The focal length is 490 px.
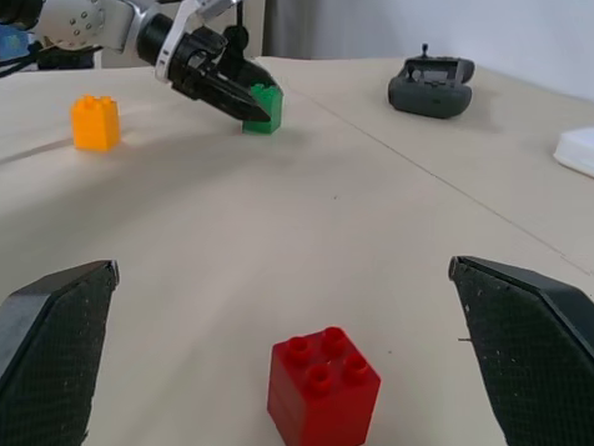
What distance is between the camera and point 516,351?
0.266ft

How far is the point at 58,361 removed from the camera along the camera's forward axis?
7.0cm

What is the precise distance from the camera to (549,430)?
7.3 centimetres

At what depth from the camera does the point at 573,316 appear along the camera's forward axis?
0.072 metres

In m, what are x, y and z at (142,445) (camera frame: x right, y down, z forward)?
(-0.060, 0.086, 0.184)

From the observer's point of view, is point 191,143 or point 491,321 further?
point 191,143

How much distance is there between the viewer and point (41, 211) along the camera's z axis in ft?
1.074

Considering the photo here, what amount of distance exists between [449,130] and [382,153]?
0.125 metres

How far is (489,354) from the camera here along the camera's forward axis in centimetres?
9.0

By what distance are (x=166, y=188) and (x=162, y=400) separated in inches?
8.06

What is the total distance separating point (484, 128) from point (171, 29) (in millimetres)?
364

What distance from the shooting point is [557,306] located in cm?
7.4

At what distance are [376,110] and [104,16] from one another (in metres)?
0.322

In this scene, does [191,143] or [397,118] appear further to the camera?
[397,118]

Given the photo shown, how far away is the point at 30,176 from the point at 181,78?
0.536ft

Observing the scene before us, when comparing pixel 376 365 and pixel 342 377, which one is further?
pixel 376 365

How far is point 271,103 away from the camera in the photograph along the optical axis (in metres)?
0.480

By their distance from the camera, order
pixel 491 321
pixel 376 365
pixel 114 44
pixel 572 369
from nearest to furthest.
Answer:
pixel 572 369, pixel 491 321, pixel 376 365, pixel 114 44

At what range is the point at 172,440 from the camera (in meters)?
0.187

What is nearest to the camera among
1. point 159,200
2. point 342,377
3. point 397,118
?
point 342,377

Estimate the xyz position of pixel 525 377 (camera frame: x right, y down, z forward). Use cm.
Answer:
(3.6, 2.4, 7.8)

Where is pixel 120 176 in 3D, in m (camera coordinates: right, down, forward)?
(-0.141, -0.037, 0.383)

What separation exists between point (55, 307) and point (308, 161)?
378 mm
